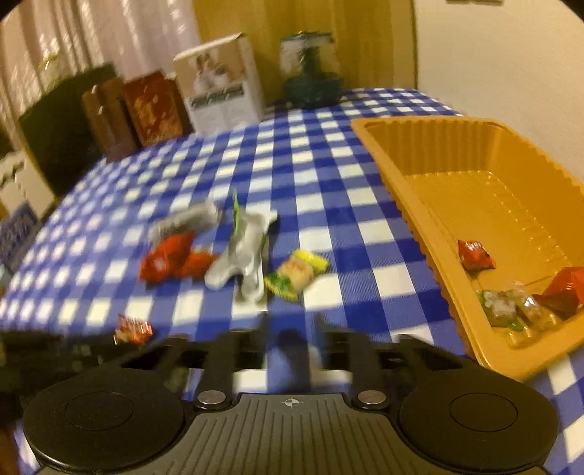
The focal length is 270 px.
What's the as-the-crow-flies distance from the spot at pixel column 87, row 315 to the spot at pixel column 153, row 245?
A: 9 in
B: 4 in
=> B
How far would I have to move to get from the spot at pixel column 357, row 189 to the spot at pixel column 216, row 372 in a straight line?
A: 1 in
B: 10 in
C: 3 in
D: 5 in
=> B
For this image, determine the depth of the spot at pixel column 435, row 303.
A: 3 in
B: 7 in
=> B
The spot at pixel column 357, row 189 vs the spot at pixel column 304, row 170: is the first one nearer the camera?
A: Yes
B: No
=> A
